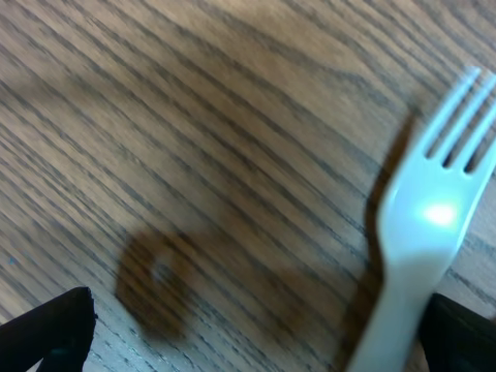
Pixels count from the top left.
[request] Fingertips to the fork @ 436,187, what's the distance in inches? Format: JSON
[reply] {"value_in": 2.4}
